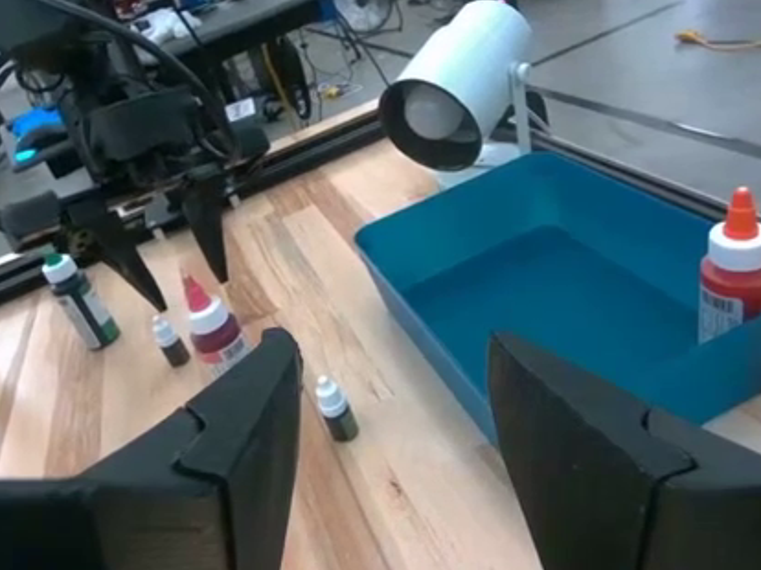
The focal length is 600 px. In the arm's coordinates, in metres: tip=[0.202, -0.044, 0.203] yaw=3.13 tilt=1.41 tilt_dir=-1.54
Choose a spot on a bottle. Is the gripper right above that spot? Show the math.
Bottle: at (738, 267)
Where the gripper would land: below the image
Offset right in the image ≈ 0.163 m
Offset up in the image ≈ 0.174 m
Image right, in the arm's axes = (cos(yaw), sin(yaw)) = (cos(3.13), sin(3.13)) = (-1.000, 0.012)
Image up, in the arm's axes = (-sin(yaw), cos(yaw)) = (-0.012, -1.000)
Move = offset right × image right + offset up × image up = 0.163 × (-1.000, 0.012) + 0.174 × (-0.012, -1.000) = (-0.165, -0.172) m
Goal = tip + move = (0.202, -0.044) + (-0.165, -0.172) = (0.037, -0.216) m
Length of the move = √((-0.165)² + (-0.172)²) = 0.238 m
Lined up (within 0.02 m)? 0.238 ≥ 0.02, so no
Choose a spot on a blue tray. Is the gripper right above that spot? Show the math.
Blue tray: at (546, 254)
Where the gripper would land: below the image
Offset right in the image ≈ 0.110 m
Offset up in the image ≈ 0.349 m
Image right, in the arm's axes = (cos(yaw), sin(yaw)) = (cos(3.13), sin(3.13)) = (-1.000, 0.012)
Image up, in the arm's axes = (-sin(yaw), cos(yaw)) = (-0.012, -1.000)
Move = offset right × image right + offset up × image up = 0.110 × (-1.000, 0.012) + 0.349 × (-0.012, -1.000) = (-0.114, -0.348) m
Goal = tip + move = (0.202, -0.044) + (-0.114, -0.348) = (0.088, -0.392) m
Length of the move = √((-0.114)² + (-0.348)²) = 0.366 m
Lined up (within 0.02 m)? 0.366 ≥ 0.02, so no
